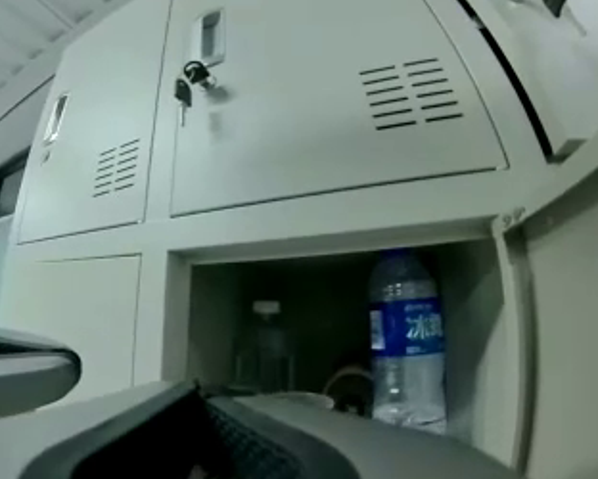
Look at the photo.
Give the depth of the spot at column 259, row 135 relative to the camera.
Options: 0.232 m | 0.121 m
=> 0.232 m
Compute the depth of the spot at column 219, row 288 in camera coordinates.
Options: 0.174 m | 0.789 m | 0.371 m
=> 0.371 m
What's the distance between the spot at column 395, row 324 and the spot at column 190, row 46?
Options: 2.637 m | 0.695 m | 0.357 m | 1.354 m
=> 0.357 m
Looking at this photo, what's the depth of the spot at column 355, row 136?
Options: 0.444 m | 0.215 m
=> 0.215 m
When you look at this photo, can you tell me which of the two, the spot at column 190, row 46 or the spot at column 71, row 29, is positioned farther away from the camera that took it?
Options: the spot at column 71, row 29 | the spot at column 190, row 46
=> the spot at column 71, row 29
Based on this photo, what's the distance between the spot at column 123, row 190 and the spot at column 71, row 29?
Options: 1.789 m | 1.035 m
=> 1.789 m
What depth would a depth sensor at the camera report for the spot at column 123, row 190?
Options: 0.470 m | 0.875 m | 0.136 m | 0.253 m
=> 0.253 m
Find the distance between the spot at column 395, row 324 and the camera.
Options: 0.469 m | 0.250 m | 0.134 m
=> 0.250 m
